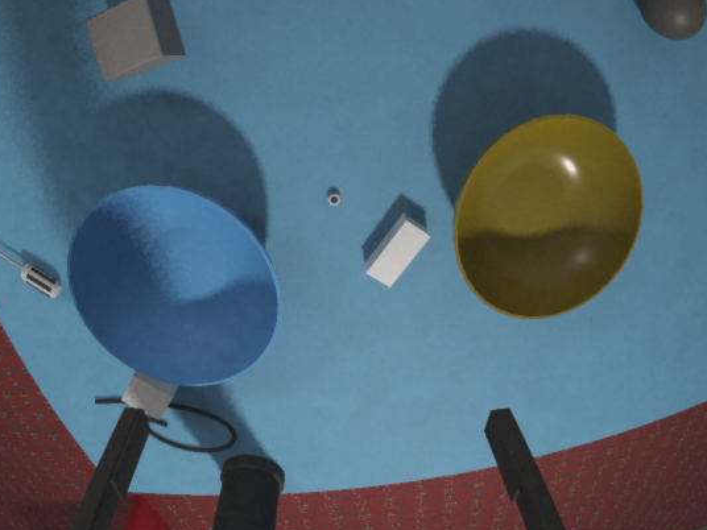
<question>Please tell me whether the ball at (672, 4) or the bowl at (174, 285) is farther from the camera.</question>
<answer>the bowl</answer>
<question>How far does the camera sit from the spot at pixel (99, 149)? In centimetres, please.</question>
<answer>around 33.3 cm</answer>
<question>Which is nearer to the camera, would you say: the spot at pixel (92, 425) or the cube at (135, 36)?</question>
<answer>the cube at (135, 36)</answer>
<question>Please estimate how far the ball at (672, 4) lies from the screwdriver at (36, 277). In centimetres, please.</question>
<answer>around 65.2 cm</answer>
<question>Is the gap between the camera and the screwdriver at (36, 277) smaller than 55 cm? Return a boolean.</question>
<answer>true</answer>
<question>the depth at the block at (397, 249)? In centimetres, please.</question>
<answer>around 37.0 cm</answer>
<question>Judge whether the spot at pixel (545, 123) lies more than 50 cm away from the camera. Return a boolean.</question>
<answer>false</answer>
